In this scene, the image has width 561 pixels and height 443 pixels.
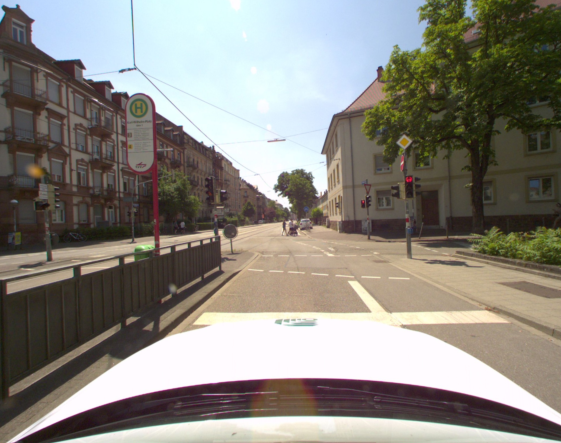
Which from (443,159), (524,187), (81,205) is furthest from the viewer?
(81,205)

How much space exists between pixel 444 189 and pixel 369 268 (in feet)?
50.8

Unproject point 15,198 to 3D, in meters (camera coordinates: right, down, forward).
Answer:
(-21.17, -1.82, 22.18)

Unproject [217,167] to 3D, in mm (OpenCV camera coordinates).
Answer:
(-16926, -14418, 72023)

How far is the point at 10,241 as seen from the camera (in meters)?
19.6

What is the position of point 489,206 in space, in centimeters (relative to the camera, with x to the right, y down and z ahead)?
(1471, -106, 1774)

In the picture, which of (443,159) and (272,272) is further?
(443,159)

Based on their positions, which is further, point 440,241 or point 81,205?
point 81,205

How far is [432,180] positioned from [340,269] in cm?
1606

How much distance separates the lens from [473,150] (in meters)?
15.1

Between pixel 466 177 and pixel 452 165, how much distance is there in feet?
4.23

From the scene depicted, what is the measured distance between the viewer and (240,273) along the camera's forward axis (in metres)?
7.67

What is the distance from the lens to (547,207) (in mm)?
15851

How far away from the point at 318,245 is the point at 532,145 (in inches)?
622

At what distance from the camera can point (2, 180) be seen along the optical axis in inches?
857

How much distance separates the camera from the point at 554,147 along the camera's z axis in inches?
611

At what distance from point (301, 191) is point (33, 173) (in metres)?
39.6

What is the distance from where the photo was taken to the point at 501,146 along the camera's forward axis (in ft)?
56.5

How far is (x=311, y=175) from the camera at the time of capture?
6294 cm

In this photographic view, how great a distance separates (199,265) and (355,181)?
18.8 meters

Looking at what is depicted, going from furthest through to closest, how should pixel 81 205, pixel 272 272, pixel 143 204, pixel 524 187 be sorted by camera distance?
pixel 143 204
pixel 81 205
pixel 524 187
pixel 272 272

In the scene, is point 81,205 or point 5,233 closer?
point 5,233

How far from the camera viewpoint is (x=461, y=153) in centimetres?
1863
